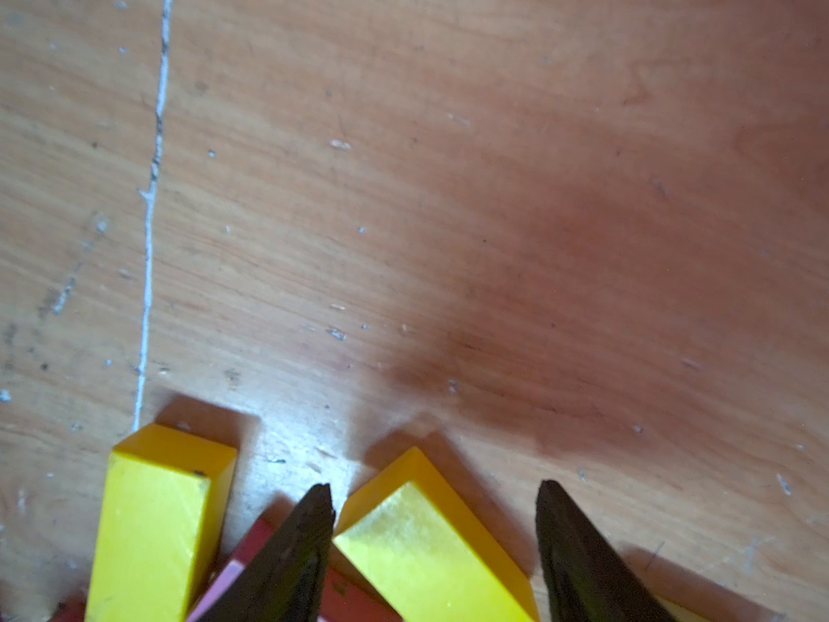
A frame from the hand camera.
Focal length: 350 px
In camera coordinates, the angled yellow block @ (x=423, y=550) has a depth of 10 cm.
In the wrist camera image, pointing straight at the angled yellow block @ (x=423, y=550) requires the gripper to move down.
